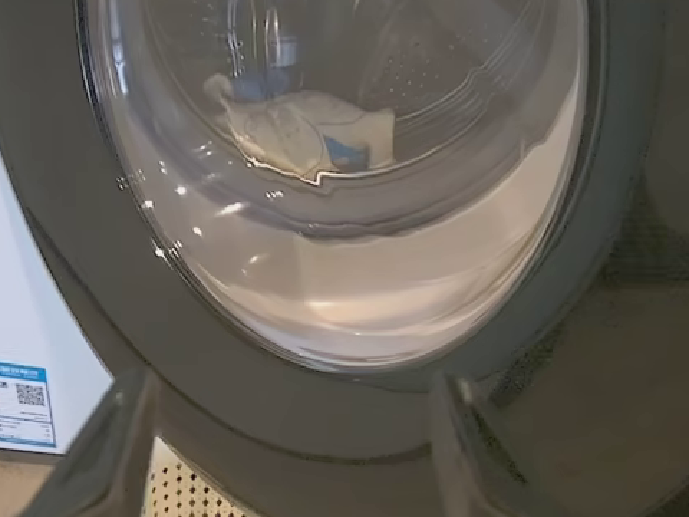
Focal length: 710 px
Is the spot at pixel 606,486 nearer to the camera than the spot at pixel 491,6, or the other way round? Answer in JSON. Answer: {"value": "spot at pixel 606,486"}
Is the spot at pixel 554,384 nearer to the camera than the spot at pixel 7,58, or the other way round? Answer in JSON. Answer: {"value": "spot at pixel 554,384"}
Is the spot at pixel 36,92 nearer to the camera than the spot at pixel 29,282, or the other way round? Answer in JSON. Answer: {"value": "spot at pixel 36,92"}
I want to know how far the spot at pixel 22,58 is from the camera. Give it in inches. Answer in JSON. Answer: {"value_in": 16.6}
